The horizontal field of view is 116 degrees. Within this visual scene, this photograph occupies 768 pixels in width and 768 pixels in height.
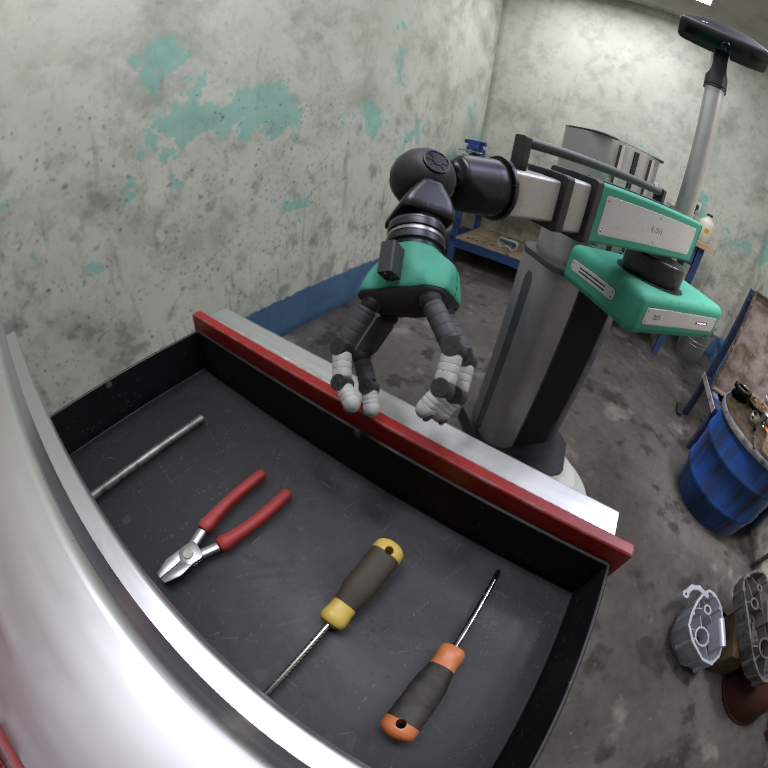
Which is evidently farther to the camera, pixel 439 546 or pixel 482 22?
pixel 482 22

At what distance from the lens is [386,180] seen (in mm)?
1865

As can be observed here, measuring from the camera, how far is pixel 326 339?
178.1 cm

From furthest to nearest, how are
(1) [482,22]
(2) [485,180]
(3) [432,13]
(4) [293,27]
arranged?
1. (1) [482,22]
2. (3) [432,13]
3. (4) [293,27]
4. (2) [485,180]

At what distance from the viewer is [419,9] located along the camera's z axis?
1.28 m

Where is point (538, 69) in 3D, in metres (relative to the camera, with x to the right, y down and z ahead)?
(1.168, -2.378, 1.995)

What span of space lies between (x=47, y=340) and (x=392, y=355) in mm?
1390

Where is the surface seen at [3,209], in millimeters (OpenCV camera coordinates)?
(-945, -433, 521)

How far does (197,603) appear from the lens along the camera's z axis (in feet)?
0.95

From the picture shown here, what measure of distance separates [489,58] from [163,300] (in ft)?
9.38

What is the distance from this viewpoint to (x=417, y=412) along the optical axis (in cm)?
30.0

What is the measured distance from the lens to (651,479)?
1.27m

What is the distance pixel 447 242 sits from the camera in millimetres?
2927

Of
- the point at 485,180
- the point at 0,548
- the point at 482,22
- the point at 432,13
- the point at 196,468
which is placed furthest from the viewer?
the point at 482,22

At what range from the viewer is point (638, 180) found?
46.1 cm

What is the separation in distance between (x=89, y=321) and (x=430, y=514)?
112.2 centimetres

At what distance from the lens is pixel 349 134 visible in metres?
1.46

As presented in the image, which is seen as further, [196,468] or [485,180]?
[196,468]

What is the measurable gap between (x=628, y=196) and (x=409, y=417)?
0.46 m

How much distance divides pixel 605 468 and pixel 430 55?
2.30 metres

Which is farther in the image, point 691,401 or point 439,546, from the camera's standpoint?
point 691,401

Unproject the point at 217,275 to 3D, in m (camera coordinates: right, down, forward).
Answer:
(-0.618, -0.403, 1.274)

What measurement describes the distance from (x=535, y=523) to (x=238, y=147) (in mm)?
1366
